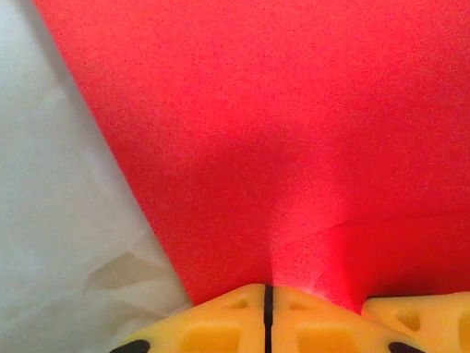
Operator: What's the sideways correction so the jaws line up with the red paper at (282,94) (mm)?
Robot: right by 2 millimeters
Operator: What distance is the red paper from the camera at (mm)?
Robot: 69 millimeters
